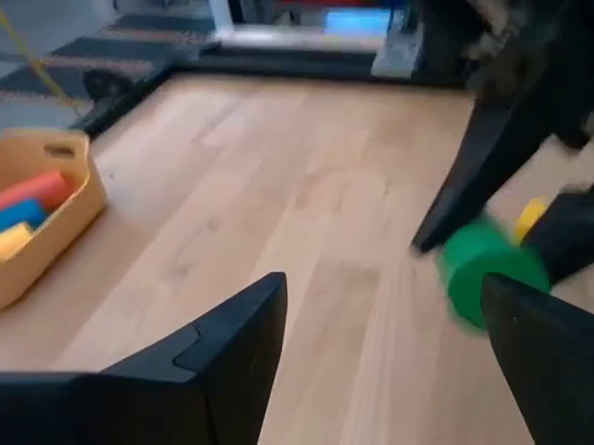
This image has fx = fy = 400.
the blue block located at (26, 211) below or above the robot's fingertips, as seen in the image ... Above.
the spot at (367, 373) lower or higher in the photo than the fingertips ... Lower.
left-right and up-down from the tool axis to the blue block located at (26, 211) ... Left 26 centimeters, down 4 centimeters.
